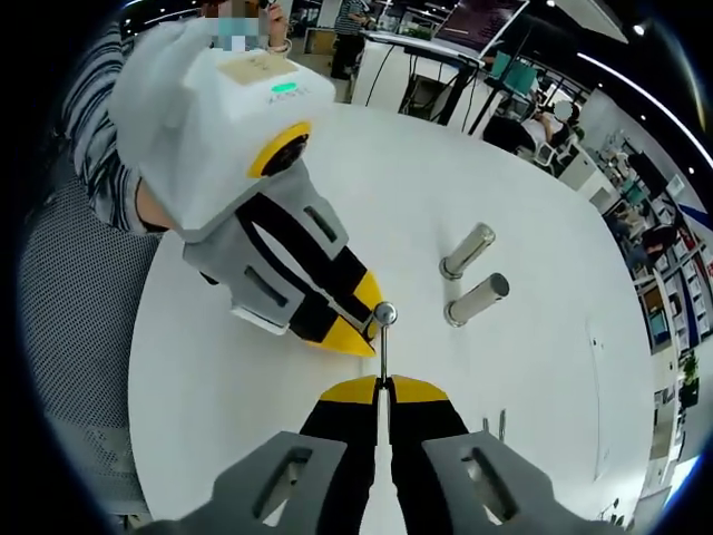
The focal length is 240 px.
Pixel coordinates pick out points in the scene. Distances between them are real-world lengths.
Q: Next, the distance between the spot at [558, 289] and the spot at [368, 177].
A: 31.0 centimeters
Q: the depth at the spot at [282, 148]?
A: 6.4 centimeters
Q: From the camera's point of view, which is nearer: the spot at [558, 289] or the spot at [290, 301]?
A: The spot at [290, 301]
Q: State how much farther from the camera the spot at [186, 387] is than the spot at [240, 143].
A: 7.3 centimeters
Q: How far from the camera would you say the spot at [252, 324] is?
A: 15.9 centimeters
Q: Estimate the distance from the camera to the spot at [368, 177].
A: 26.7 centimeters
